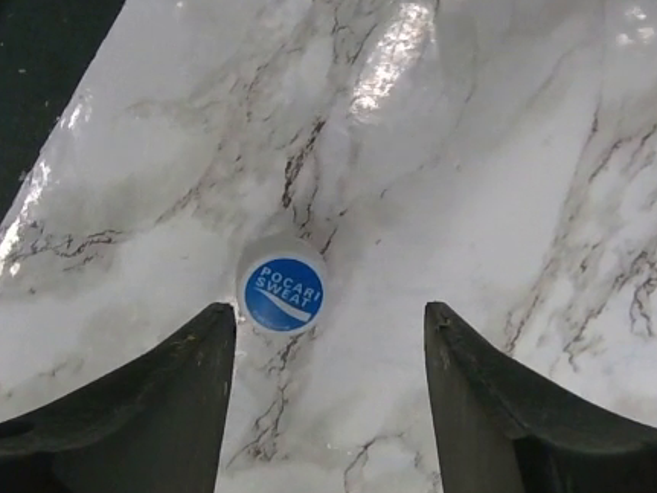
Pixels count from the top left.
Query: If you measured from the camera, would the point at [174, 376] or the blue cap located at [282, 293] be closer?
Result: the point at [174, 376]
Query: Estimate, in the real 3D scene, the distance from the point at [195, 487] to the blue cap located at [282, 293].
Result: 8.2 centimetres
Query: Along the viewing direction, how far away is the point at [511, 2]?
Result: 18.3 centimetres
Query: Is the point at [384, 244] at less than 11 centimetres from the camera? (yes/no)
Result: no
